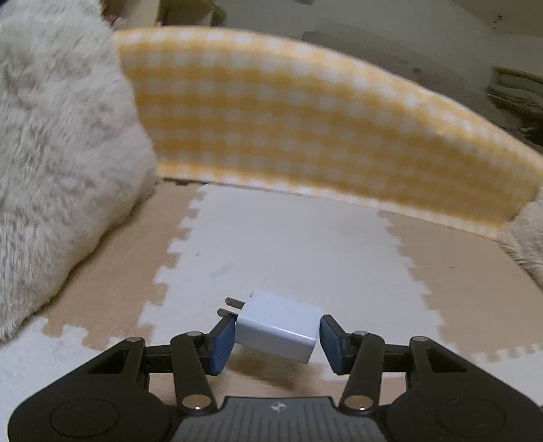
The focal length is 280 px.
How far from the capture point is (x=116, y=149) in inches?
9.81

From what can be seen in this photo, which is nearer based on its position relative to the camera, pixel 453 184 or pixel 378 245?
pixel 378 245

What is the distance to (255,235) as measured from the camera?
12.68 inches

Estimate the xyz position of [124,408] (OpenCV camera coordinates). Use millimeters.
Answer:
(-36, 43, 47)

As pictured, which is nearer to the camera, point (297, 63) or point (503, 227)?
point (297, 63)

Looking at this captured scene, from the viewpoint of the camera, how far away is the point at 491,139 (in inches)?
13.38

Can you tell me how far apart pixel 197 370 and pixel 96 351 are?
0.150 metres

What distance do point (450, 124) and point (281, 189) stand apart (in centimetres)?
29.1

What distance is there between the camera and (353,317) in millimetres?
235

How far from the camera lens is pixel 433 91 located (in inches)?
53.13

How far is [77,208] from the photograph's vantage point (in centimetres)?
19.9

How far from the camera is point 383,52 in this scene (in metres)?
1.448

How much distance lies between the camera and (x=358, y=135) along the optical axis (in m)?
0.366

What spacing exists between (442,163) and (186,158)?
0.409 m

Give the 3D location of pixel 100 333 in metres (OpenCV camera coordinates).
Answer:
(-0.138, 0.084, 0.174)

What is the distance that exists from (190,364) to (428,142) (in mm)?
417

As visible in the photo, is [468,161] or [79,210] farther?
[468,161]

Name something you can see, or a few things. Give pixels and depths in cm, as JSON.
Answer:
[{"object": "yellow checked cushion wall", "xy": [314, 128], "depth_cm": 36.6}, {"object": "white plug charger", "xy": [278, 326], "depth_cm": 13.3}]
